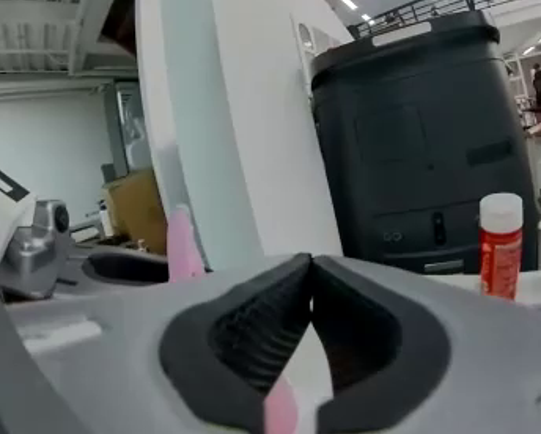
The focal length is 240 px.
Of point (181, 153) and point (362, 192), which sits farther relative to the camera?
point (362, 192)

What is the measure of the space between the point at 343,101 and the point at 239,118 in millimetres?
292

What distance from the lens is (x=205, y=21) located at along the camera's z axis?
322 millimetres

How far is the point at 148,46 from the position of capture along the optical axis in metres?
1.038

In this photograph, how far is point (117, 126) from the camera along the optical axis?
1.795m

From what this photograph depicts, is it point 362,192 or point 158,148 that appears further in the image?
point 158,148

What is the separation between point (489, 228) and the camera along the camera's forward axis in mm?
247

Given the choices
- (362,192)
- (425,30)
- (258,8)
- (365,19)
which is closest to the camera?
(425,30)

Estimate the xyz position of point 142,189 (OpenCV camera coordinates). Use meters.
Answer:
(-0.723, -0.122, 1.299)

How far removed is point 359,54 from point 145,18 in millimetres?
1337

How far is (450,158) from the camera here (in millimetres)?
435

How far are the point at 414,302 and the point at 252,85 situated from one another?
1.363 feet

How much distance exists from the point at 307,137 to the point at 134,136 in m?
1.882

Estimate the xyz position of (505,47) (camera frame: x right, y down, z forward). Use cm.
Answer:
(504.4, -321.3, 270.4)

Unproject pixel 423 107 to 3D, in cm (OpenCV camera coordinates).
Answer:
(34.1, -22.5, 42.0)

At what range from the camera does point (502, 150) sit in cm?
37.8

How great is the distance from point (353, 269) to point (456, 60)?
567mm

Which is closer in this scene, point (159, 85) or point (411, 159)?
point (411, 159)

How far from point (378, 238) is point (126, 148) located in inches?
79.16

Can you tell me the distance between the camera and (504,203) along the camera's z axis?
0.233 meters

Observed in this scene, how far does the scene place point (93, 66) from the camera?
2.405 meters

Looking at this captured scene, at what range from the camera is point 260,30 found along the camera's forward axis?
0.382 metres

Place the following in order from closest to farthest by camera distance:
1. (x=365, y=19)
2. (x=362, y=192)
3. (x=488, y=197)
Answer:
1. (x=488, y=197)
2. (x=362, y=192)
3. (x=365, y=19)
